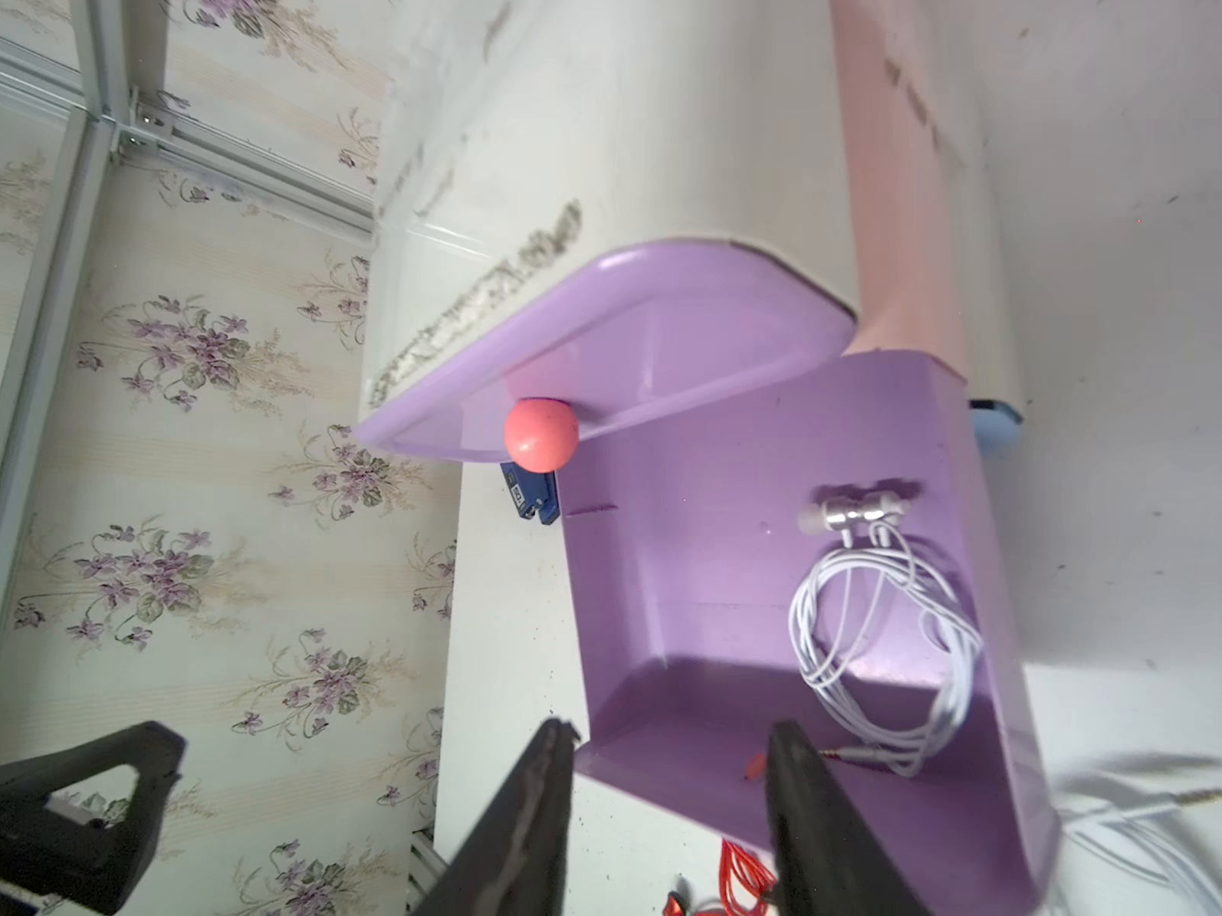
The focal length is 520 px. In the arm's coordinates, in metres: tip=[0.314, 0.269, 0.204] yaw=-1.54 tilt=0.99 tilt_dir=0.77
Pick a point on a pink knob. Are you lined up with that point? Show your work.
Pink knob: at (540, 422)
Spot straight below the gripper: (933, 661)
Gap right in the image ≈ -0.064 m
Gap up in the image ≈ 0.071 m
Image right, in the arm's axes = (cos(yaw), sin(yaw)) = (cos(-1.54), sin(-1.54)) = (0.031, -1.000)
Image up, in the arm's axes = (-sin(yaw), cos(yaw)) = (1.000, 0.031)
Move = gap right × image right + gap up × image up = -0.064 × (0.031, -1.000) + 0.071 × (1.000, 0.031) = (0.069, 0.066) m
New position = tip + move = (0.314, 0.269) + (0.069, 0.066) = (0.383, 0.335) m
Distance to move = √(0.069² + 0.066²) = 0.095 m
Lined up (within 0.02 m)? 0.095 ≥ 0.02, so no
